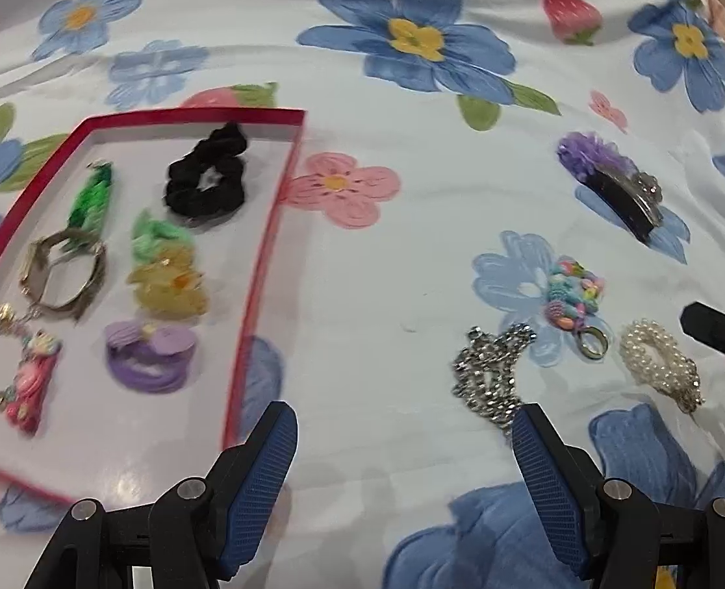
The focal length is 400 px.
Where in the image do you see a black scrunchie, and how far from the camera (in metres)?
(208,179), 0.254 metres

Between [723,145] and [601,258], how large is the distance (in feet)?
1.63

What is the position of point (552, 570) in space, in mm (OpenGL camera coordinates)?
(81, -123, -132)

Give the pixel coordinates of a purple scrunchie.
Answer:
(583, 155)

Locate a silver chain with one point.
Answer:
[491, 369]

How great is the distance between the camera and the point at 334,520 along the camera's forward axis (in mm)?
151

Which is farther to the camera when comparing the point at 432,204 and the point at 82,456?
the point at 432,204

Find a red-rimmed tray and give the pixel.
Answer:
[267, 243]

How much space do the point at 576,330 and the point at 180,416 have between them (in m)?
0.24

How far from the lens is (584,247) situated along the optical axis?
11.29 inches

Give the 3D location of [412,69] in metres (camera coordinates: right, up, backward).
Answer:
(0.049, 0.250, -0.392)

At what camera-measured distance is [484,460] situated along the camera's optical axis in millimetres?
177

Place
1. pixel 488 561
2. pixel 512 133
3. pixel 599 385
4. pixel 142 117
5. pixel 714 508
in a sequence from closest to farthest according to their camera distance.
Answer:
pixel 714 508
pixel 488 561
pixel 599 385
pixel 142 117
pixel 512 133

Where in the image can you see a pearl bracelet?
(660,360)

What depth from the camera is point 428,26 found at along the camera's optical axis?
1.437 feet

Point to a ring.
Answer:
(581, 345)

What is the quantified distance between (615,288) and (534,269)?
0.08m

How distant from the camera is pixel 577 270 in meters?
0.27

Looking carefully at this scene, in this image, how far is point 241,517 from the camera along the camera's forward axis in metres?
0.07

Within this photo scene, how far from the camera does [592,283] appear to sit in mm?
266

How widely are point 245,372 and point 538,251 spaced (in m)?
0.22

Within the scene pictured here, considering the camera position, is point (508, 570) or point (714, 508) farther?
point (508, 570)

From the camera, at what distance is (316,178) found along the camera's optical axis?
283mm
